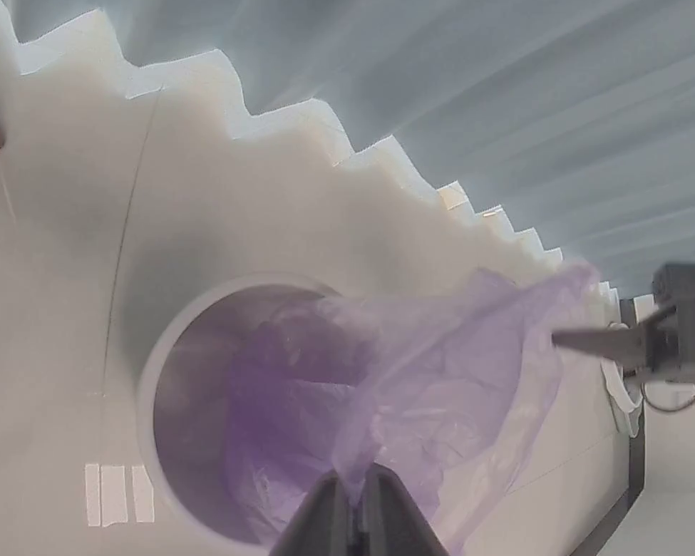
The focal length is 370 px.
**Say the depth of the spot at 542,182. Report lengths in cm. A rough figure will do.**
~76 cm.

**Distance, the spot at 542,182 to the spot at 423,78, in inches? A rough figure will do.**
~16 in.

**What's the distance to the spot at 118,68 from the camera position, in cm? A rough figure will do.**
~46 cm.

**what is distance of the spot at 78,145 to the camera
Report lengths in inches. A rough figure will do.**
~16 in.

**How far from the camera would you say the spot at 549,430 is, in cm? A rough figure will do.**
~98 cm.

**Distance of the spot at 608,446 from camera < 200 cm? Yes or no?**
Yes.

